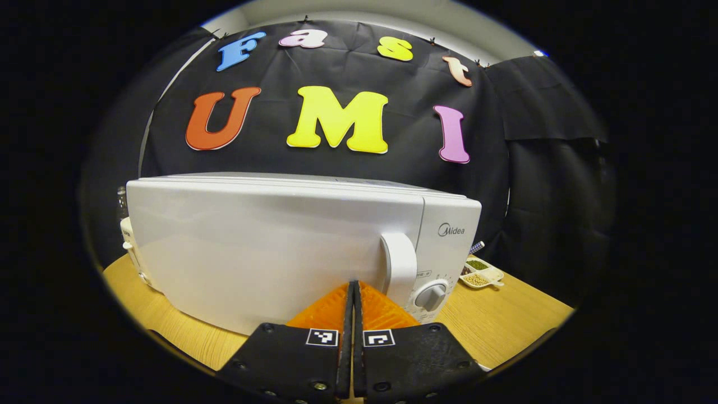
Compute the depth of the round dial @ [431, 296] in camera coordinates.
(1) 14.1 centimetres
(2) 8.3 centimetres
(1)
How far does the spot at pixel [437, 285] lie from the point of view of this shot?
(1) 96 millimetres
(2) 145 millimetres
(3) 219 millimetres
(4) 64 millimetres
(2)
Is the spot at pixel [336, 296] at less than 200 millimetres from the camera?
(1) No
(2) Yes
(2)
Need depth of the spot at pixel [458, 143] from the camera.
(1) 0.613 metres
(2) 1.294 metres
(1)
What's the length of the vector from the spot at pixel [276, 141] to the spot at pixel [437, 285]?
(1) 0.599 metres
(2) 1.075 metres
(1)
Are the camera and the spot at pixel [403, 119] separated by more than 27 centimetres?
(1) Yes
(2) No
(1)
